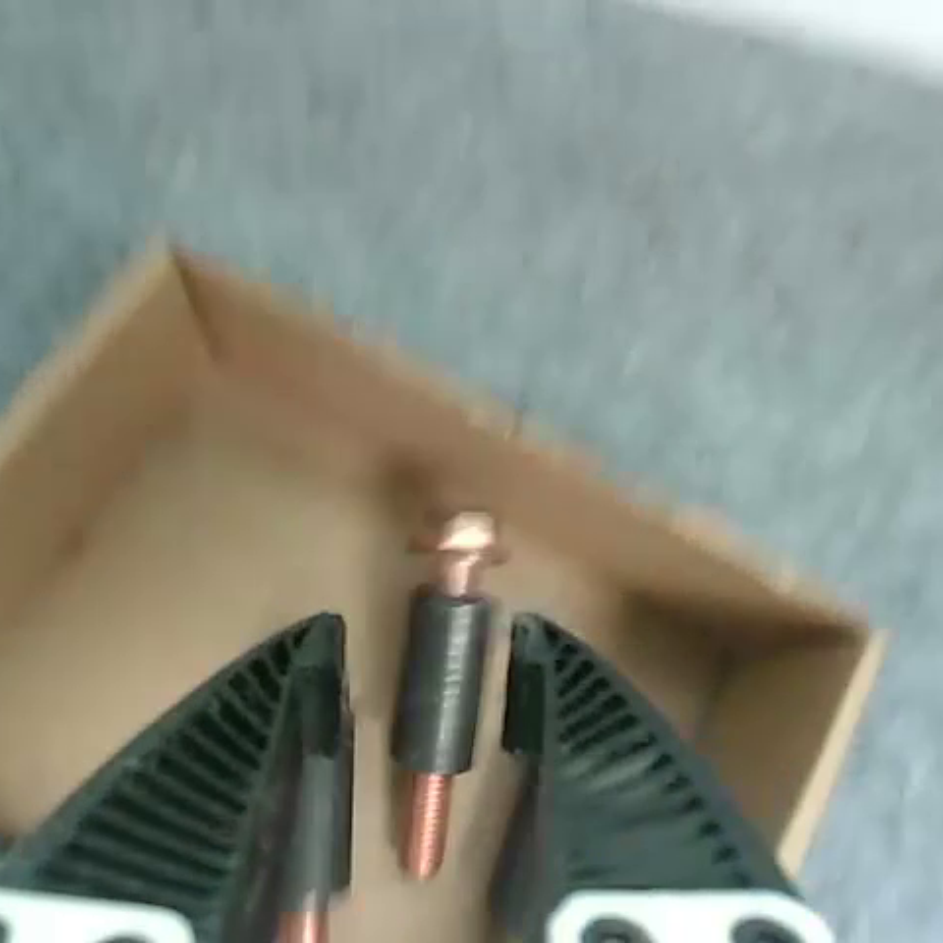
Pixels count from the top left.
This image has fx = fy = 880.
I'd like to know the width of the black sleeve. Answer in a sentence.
A grasp on the black sleeve requires a jaw opening of about 1.6 cm.
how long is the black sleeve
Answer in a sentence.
At its longest, the black sleeve measures roughly 3.5 cm.
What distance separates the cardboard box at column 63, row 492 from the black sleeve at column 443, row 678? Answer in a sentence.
Taking depth into account, the cardboard box and the black sleeve are 8.6 cm apart.
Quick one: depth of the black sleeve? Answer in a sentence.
The camera sees the black sleeve at a depth of 18.0 cm.
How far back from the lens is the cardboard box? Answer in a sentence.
The z-distance from the camera to the cardboard box is 18.0 cm.
